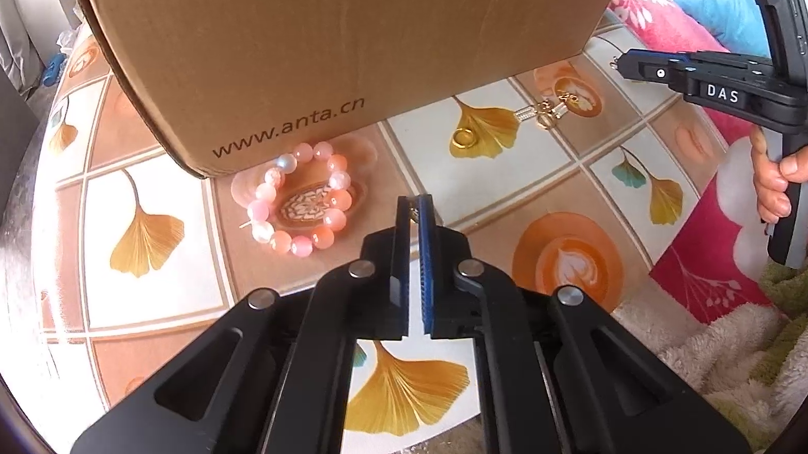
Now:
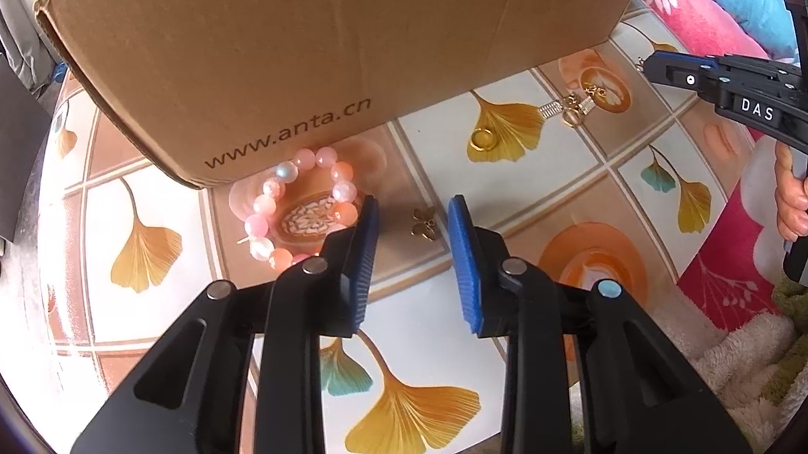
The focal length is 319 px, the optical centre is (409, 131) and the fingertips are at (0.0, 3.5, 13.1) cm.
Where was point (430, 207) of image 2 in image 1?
[416, 196]
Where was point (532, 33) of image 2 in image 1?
[509, 44]
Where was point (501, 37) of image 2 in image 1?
[482, 48]
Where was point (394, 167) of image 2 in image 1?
[384, 160]
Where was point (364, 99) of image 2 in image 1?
[359, 99]
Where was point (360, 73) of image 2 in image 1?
[358, 75]
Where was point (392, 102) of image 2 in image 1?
[384, 102]
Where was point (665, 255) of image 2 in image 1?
[639, 244]
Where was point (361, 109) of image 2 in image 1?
[355, 108]
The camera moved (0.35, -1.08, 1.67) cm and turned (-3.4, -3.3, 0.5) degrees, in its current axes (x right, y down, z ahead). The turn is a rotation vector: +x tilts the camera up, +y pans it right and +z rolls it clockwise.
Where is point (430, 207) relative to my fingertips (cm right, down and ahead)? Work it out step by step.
Same point in image 1: (416, 196)
Lens distortion: small
With the camera's turn undone = (416, 196) rotated by (3.4, 3.3, -0.5) degrees = (435, 177)
Shift in y = 177 − 207 = -30 px
Pixels from centre = 177 − 131 = 46 px
Depth = (focal length × move down − pixels from centre × move ahead) ÷ shift = (319 × (-1.08) − 46 × 1.67) ÷ (-30) = (-344.52 − 76.82) ÷ (-30) = -421.34 ÷ (-30) = 14.0 cm
Right of the camera = (x − centre x) × depth ÷ focal length = (430 − 409) × 14.0 ÷ 319 = 0.9 cm
Down from the camera = (y − centre y) × depth ÷ focal length = (207 − 131) × 14.0 ÷ 319 = 3.3 cm
From the fingertips = (right, down, depth) − fingertips = (0.9, 3.3, 14.0) − (0.0, 3.5, 13.1) = (0.9, -0.2, 0.9) cm
Is that point where the fingertips would close? maybe
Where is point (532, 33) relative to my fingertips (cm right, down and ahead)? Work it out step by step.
Same point in image 1: (509, 44)
Lens distortion: too large to triangulate
Estimated depth ≈ 15.3 cm
Right of the camera ≈ 6.5 cm
Down from the camera ≈ -5.2 cm
From the fingertips = (right, down, depth) − fingertips = (6.5, -5.2, 15.3) − (0.0, 3.5, 13.1) = (6.5, -8.7, 2.2) cm
Is that point where the fingertips would close? no
